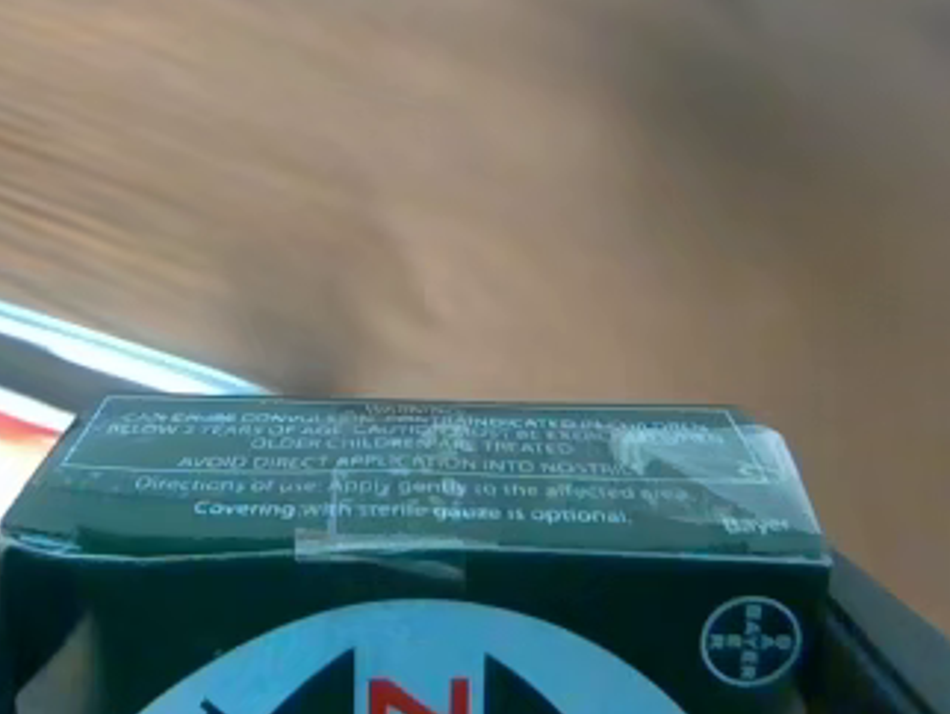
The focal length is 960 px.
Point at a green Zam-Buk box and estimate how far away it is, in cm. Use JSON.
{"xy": [382, 582], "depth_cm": 6.8}
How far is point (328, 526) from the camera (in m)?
0.07
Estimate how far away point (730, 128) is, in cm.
37.8
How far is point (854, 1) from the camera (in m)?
0.39
